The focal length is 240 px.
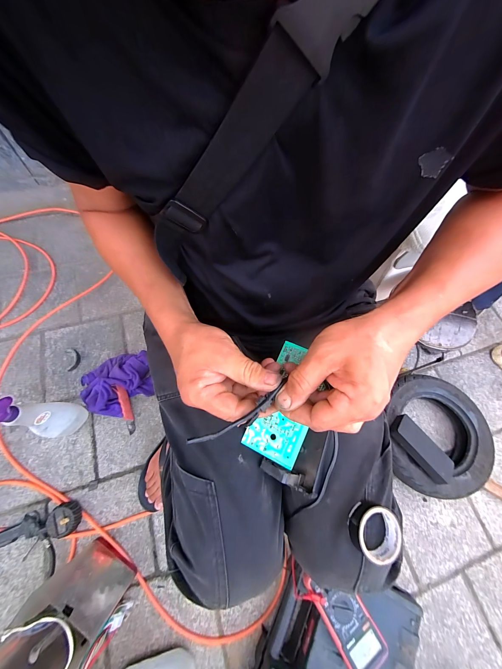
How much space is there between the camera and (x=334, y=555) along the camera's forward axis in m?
0.254

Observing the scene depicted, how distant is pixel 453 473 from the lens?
0.638 metres

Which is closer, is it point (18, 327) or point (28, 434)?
point (28, 434)

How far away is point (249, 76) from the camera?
0.129 metres

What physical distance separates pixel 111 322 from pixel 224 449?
71.9 cm

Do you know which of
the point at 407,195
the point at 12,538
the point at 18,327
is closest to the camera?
the point at 407,195

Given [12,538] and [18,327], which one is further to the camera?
[18,327]

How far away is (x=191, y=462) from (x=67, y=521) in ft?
1.799

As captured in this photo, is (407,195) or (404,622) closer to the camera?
(407,195)

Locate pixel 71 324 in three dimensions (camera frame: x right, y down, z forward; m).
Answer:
(-0.604, -0.035, 0.809)

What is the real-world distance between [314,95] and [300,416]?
0.235 m

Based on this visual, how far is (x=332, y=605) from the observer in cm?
49.1

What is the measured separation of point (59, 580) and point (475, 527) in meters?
1.045

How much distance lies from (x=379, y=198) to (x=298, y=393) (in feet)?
0.601

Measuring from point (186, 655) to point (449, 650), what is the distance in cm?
61.2

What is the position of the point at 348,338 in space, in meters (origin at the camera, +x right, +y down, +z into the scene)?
(0.086, 0.004, 0.213)

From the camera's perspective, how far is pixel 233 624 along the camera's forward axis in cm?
55.7

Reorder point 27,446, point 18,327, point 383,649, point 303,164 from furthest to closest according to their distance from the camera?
point 18,327
point 27,446
point 383,649
point 303,164

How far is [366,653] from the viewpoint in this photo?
0.465m

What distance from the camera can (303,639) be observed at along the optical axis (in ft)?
1.689

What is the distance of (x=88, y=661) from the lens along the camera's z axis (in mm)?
428

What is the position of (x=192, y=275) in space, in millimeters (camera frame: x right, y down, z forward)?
(-75, -75, 308)

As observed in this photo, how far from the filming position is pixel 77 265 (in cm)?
90.2
